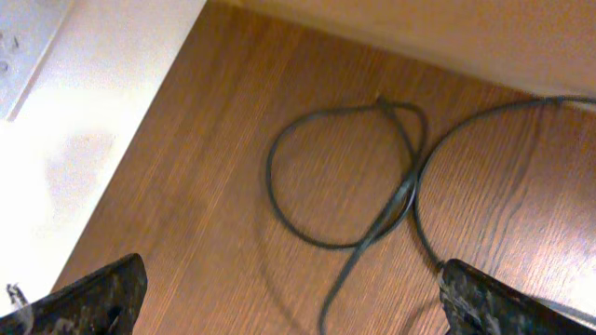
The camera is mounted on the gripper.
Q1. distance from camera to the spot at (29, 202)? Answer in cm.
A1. 30.0 centimeters

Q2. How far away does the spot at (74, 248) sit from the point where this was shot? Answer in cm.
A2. 37.0 centimeters

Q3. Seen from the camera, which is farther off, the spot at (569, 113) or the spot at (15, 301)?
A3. the spot at (15, 301)

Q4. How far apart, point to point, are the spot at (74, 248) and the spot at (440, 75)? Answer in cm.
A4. 47.4 centimeters

